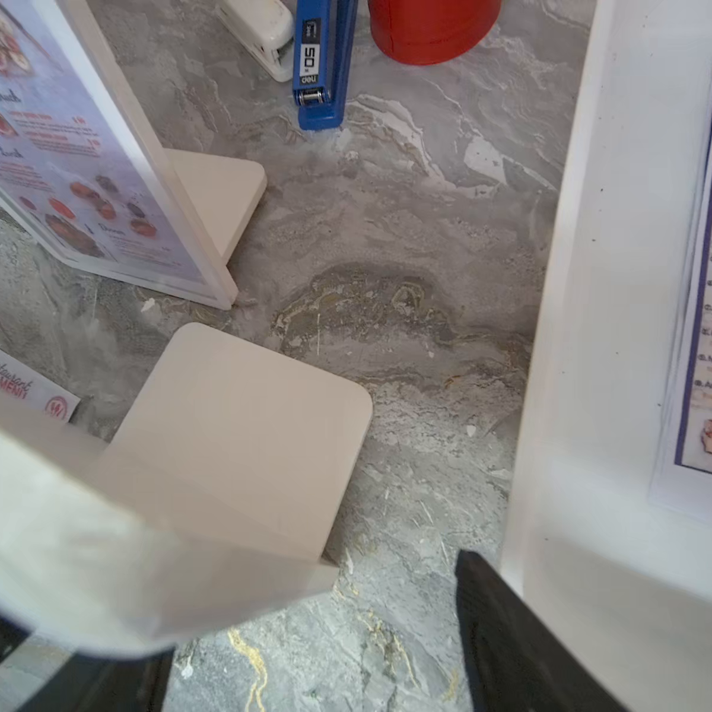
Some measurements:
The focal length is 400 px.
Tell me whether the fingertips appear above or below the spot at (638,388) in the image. below
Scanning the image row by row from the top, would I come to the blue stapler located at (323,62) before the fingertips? yes
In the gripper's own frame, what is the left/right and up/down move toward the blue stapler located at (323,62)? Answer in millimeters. left by 2, then up by 130
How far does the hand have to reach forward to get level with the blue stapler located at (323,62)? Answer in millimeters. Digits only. 255
